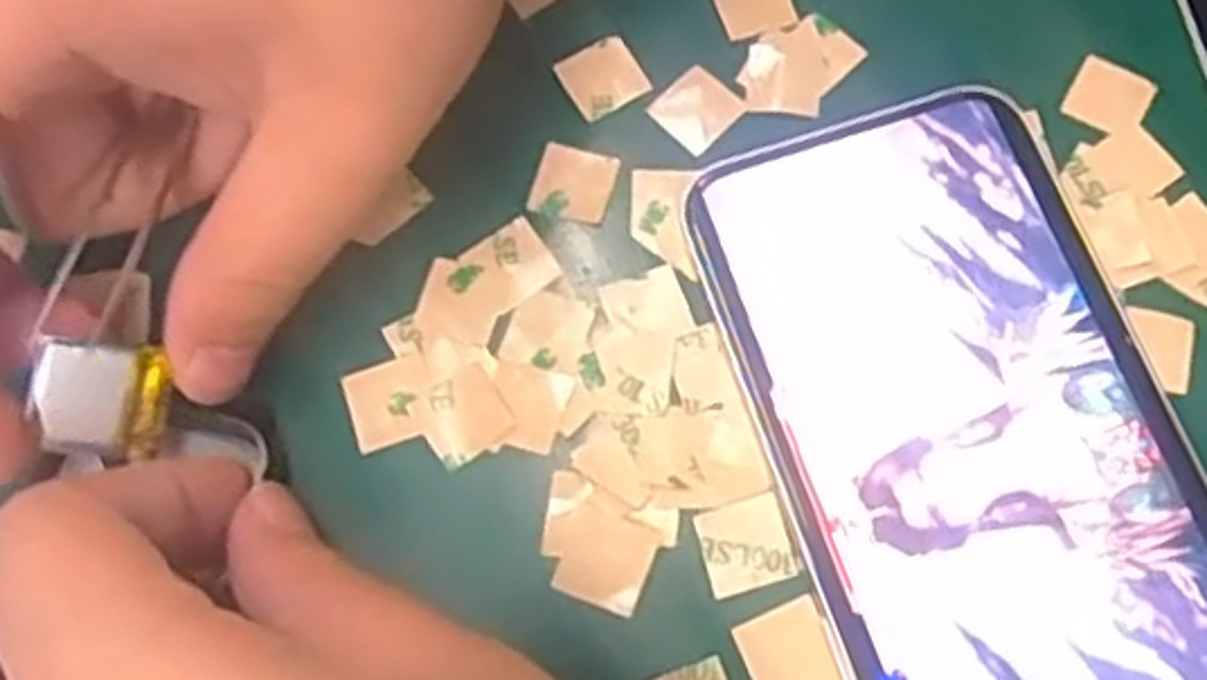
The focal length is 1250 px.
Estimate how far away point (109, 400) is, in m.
0.20
